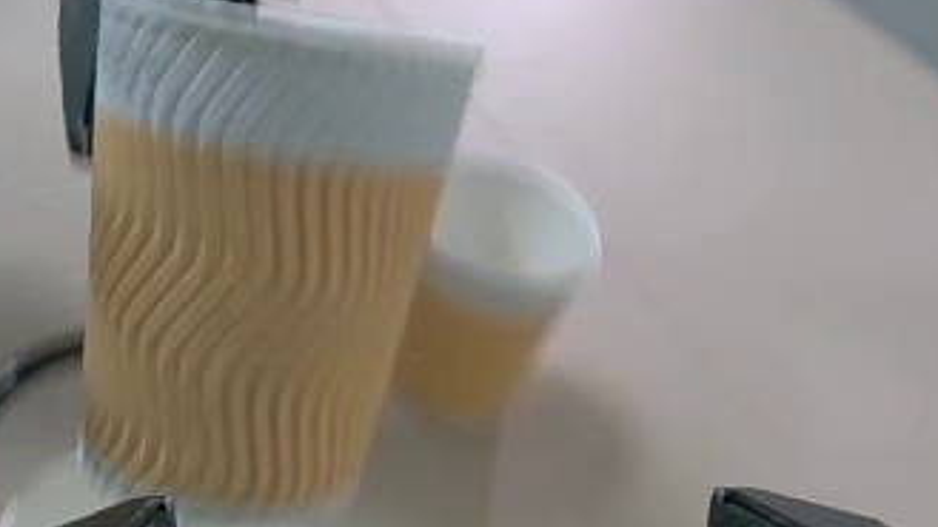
**Question:** I'm curious how wide the tan ribbed paper cup near 275,149 is.
**Answer:** Approximately 5.7 centimetres.

**Question:** Find the depth of the tan ribbed paper cup near 275,149.
**Answer:** Approximately 17.6 centimetres.

